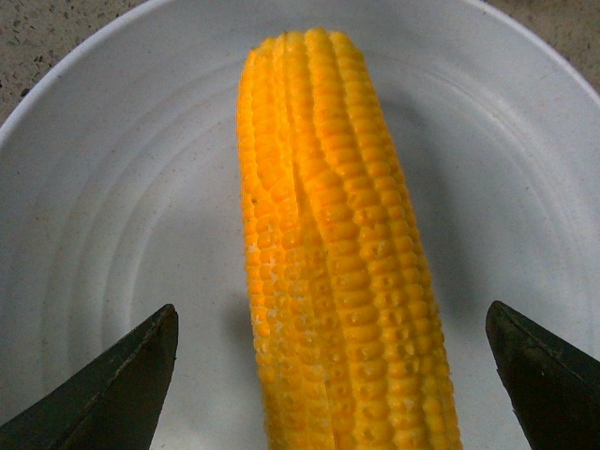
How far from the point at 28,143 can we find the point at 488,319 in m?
0.130

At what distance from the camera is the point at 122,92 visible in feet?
0.352

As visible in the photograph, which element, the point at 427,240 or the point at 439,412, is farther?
the point at 427,240

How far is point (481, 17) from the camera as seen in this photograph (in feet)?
0.414

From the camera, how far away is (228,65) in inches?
4.74

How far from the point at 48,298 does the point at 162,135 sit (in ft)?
0.190

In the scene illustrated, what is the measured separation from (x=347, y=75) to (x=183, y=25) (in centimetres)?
5.2

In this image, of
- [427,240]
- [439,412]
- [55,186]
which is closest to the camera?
[439,412]

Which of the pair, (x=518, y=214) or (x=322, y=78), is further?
(x=518, y=214)

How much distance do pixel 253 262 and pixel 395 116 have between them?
0.271 ft

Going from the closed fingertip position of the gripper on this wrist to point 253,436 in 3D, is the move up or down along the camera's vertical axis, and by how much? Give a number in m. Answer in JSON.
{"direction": "down", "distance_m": 0.042}

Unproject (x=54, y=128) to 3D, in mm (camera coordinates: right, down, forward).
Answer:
(-66, -27, 99)

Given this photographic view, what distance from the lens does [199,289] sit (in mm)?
119

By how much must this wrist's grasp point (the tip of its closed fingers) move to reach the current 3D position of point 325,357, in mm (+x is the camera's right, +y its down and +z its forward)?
(-2, 5, -20)

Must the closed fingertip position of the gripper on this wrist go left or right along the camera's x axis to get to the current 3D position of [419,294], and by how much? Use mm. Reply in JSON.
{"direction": "right", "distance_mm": 20}

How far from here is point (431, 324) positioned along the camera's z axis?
0.284 ft

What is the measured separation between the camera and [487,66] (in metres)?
0.135

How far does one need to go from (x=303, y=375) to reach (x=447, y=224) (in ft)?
0.276

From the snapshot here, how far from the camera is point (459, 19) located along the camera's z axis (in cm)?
12.8

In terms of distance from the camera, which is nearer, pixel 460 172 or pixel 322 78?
pixel 322 78

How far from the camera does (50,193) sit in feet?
0.335

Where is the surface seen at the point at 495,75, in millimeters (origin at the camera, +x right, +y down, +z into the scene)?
(72, -57, 136)

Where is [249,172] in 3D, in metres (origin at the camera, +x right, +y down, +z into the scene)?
(-0.013, -0.014, 0.095)

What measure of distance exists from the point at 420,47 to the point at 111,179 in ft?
0.375

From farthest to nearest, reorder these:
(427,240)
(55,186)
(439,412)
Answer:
(427,240), (55,186), (439,412)

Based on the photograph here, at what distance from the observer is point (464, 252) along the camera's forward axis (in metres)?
0.137

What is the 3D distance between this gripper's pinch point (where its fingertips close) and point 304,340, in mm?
19
